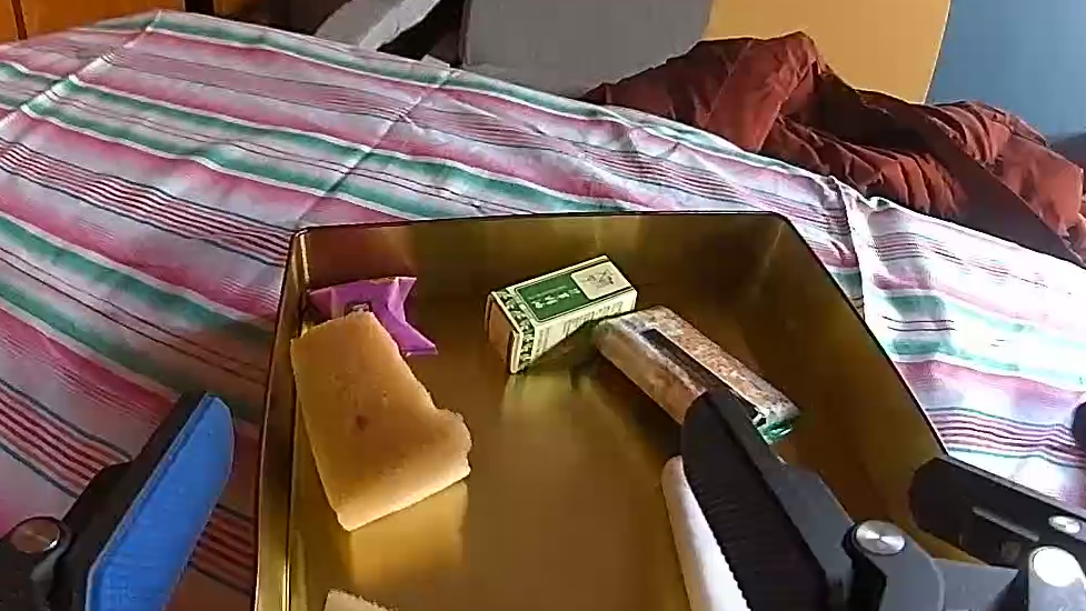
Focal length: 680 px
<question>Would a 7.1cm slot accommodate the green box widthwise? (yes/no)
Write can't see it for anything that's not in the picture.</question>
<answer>yes</answer>
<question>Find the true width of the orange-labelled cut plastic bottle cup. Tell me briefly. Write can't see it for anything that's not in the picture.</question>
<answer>can't see it</answer>
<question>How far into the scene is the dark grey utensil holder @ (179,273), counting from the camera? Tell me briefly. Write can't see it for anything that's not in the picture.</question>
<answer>can't see it</answer>
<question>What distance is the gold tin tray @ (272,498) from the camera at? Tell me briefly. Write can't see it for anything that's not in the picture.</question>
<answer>Looking through the camera, the gold tin tray @ (272,498) is about 22.5cm away.</answer>
